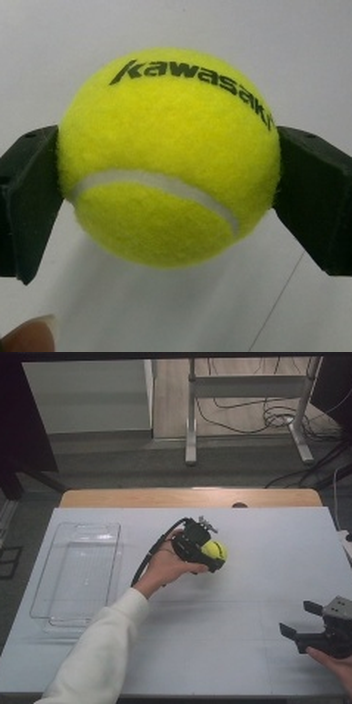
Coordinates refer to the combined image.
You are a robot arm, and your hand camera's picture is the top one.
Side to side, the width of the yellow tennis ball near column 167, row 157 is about 0.07 m.
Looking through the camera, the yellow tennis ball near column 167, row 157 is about 0.08 m away.
